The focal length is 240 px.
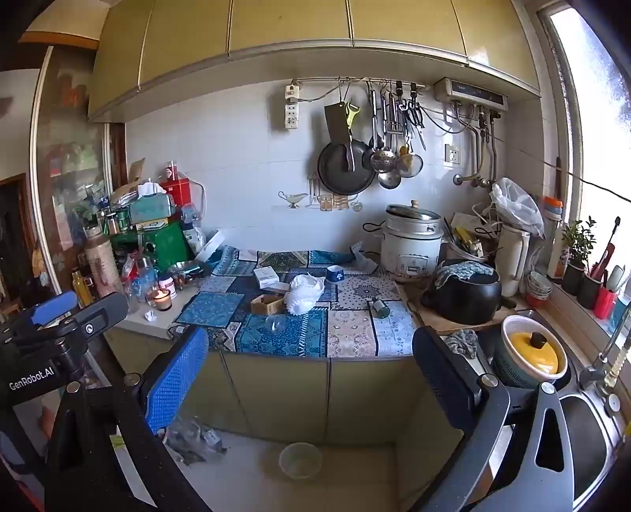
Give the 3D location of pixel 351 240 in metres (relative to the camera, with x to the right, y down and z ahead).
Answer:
(0.187, -0.091, 1.062)

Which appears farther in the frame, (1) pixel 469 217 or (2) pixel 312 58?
(1) pixel 469 217

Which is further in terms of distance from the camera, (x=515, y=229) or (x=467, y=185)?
(x=467, y=185)

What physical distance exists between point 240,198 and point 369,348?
81.7 centimetres

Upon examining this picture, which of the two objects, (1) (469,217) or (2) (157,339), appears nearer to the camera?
(2) (157,339)

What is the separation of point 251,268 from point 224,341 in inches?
18.27

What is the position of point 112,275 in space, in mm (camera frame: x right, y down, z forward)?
(-732, 52, 682)

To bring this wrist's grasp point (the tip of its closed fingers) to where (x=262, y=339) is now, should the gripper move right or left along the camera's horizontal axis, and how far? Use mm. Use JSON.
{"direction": "left", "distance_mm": 127}

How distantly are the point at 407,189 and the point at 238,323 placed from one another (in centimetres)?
85.1

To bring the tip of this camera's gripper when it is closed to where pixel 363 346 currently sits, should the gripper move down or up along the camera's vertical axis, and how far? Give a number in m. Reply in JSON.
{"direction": "down", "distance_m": 0.185}

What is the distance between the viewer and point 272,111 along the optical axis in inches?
34.11

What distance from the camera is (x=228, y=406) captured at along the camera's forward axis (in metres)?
0.812

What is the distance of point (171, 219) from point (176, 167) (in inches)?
10.86

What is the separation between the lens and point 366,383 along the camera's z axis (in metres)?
0.668

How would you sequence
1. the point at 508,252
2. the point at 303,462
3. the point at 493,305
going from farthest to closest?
the point at 303,462 > the point at 508,252 > the point at 493,305

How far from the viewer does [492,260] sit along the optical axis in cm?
76.6

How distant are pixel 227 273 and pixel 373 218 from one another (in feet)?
2.220

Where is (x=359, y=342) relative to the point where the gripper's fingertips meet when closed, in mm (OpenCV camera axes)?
(131, 178, 473)

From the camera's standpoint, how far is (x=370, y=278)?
36.93 inches

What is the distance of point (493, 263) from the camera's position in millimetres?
745

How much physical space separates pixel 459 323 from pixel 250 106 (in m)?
1.123

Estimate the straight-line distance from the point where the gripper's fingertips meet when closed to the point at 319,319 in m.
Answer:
0.593

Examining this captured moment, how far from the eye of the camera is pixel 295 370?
66.8 cm

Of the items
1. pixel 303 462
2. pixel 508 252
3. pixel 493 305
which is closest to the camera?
pixel 493 305

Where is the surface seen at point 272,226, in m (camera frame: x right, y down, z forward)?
(-0.162, -0.154, 1.070)

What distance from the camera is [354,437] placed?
2.737 ft

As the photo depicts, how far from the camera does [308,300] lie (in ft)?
2.357
